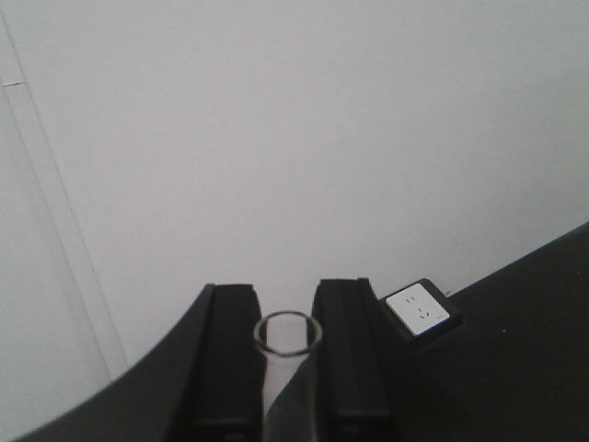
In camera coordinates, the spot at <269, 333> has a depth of 10.5 centimetres.
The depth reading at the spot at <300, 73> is 73.7 centimetres.
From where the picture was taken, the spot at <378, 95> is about 81.3 centimetres away.
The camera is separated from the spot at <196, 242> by 69.4 centimetres.
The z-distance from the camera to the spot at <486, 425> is 61.5 centimetres.
